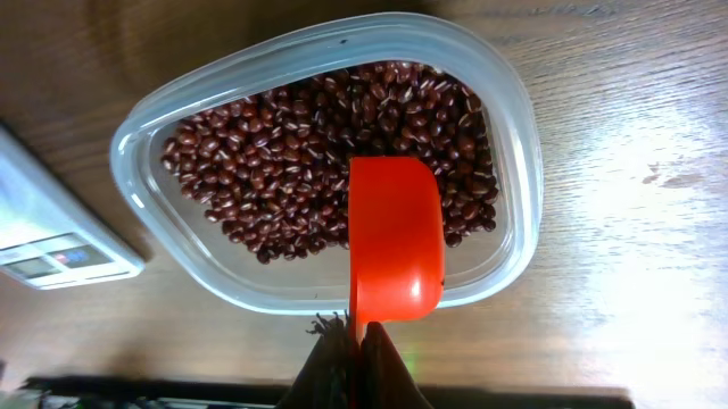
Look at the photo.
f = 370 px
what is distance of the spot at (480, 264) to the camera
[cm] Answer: 15.3 cm.
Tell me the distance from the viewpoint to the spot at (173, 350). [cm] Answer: 44.0 cm.
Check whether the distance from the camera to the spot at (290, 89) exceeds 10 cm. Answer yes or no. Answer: Yes.
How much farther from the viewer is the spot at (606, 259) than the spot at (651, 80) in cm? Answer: 6.4 cm.
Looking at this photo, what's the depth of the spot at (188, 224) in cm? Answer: 17.8 cm.
